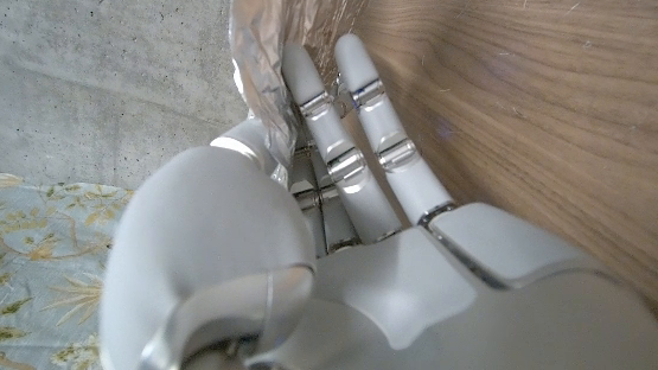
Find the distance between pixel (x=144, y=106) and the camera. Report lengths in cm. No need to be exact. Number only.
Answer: 74
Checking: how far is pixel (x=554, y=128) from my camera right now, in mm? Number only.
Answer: 189
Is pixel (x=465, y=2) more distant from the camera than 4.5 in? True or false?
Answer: True.
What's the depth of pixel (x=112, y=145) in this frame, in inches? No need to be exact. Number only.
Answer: 30
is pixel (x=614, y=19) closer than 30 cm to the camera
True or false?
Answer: True.
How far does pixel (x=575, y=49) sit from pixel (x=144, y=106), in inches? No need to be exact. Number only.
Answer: 36
